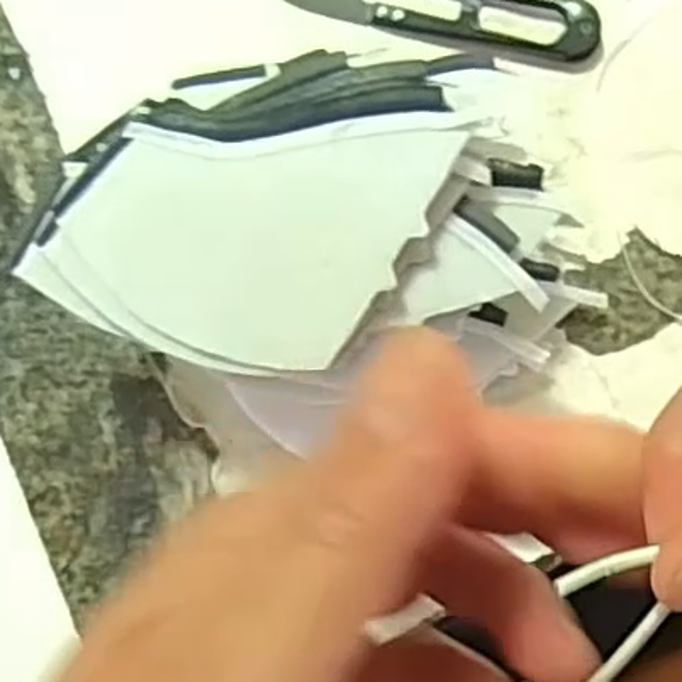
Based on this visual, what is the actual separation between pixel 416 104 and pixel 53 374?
155 mm

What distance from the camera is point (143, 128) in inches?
9.22

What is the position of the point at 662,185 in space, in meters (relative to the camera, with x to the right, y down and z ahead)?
(0.095, -0.046, 0.295)

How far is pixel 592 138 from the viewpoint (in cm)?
30.1

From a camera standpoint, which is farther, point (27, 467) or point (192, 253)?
point (27, 467)

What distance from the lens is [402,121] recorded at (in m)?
0.224

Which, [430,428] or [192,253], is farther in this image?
[192,253]

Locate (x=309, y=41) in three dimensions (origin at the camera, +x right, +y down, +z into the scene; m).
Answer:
(-0.010, -0.093, 0.315)

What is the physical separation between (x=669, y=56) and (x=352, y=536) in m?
0.217

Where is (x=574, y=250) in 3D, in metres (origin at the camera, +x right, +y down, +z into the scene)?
(0.069, -0.027, 0.295)

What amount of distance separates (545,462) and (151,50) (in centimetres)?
21.3

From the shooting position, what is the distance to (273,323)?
0.741 ft

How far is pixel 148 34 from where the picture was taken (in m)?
0.326

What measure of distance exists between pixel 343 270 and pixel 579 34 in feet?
0.407

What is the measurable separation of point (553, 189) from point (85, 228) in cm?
14.0

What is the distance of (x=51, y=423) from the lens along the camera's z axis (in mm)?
317

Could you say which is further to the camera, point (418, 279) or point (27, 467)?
point (27, 467)

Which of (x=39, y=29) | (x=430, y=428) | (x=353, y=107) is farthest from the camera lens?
(x=39, y=29)

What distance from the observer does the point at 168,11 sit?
327mm

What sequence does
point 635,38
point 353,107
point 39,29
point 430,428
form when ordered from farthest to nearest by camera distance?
1. point 39,29
2. point 635,38
3. point 353,107
4. point 430,428

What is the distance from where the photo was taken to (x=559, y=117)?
0.303 metres

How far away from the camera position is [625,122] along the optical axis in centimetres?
30.0
